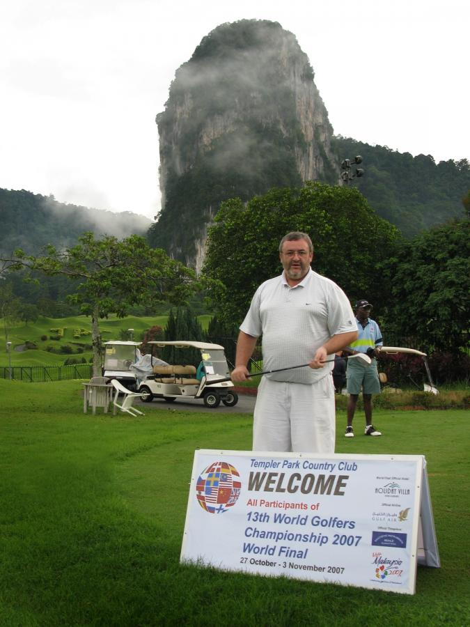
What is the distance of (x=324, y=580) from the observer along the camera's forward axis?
3.87 m

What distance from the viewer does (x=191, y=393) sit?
2136 centimetres

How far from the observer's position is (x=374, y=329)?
10.7 metres

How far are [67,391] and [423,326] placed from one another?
1375 cm

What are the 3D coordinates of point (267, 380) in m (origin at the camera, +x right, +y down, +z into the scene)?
(0.22, 0.45, 4.73)

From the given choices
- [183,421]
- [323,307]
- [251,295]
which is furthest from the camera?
[251,295]

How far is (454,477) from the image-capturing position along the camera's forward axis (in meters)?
7.14

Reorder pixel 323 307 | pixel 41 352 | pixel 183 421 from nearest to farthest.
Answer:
pixel 323 307 < pixel 183 421 < pixel 41 352

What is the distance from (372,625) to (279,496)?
97 centimetres

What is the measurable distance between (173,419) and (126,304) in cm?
488

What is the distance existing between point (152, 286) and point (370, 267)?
47.0 feet

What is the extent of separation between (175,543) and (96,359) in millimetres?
15601

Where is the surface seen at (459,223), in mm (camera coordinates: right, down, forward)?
(9495, -3819, 29750)

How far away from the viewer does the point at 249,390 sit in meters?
26.9

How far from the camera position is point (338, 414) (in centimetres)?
1606

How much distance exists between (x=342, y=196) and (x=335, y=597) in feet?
107

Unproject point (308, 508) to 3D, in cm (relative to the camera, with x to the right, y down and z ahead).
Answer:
(42, 112, 403)

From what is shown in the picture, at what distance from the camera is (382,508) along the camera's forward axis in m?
3.86

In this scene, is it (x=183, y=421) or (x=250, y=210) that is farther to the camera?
(x=250, y=210)

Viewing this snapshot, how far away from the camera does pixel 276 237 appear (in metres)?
33.6

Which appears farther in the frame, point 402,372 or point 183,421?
point 402,372

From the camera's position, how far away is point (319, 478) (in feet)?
13.4

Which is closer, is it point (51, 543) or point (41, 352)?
point (51, 543)
